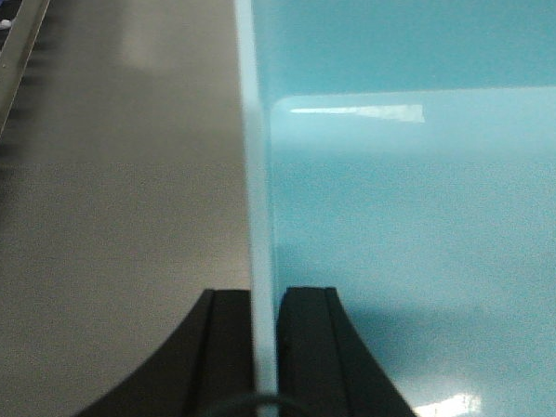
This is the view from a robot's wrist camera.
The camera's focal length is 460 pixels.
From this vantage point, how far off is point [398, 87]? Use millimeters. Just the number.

197

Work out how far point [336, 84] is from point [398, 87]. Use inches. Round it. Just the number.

1

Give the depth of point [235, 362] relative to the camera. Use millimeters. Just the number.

80

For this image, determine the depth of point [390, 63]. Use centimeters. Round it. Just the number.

18

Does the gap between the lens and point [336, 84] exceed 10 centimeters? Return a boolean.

true

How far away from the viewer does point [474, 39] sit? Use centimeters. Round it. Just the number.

18

